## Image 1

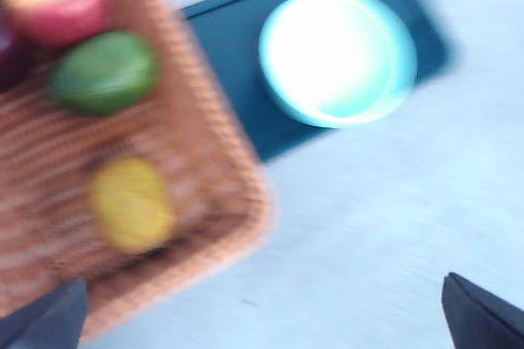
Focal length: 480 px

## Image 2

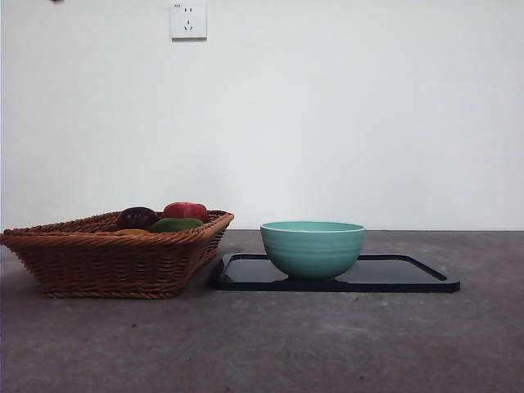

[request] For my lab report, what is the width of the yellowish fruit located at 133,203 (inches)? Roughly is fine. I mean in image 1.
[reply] 2 inches
